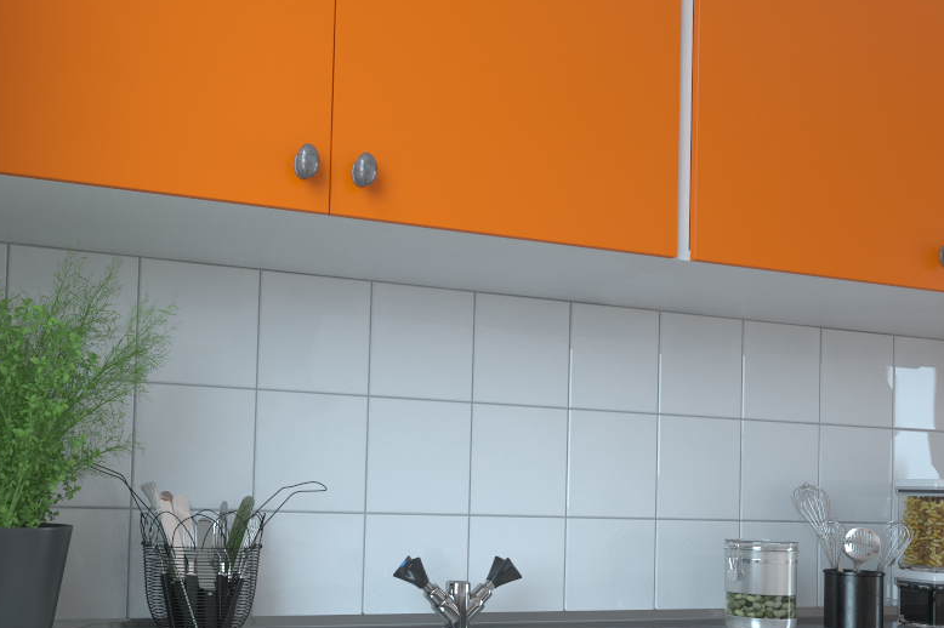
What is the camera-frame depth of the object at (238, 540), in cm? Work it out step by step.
Edge pixels: (249, 495), (224, 573)
True size across the line of sight ≈ 11.7 cm
Size in the image = sqrt((249 - 224)^2 + (573 - 495)^2) = 82 px
Focal length ≈ 1080 px
Distance = focal length * true size / size in the image = 1080 * 11.7 / 82 = 154.1 cm
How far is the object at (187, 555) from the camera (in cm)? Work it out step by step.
Edge pixels: (186, 496), (190, 604)
True size across the line of sight ≈ 15.5 cm
Size in the image = sqrt((190 - 186)^2 + (604 - 496)^2) = 108 px
Distance = focal length * true size / size in the image = 1080 * 15.5 / 108 = 155.0 cm
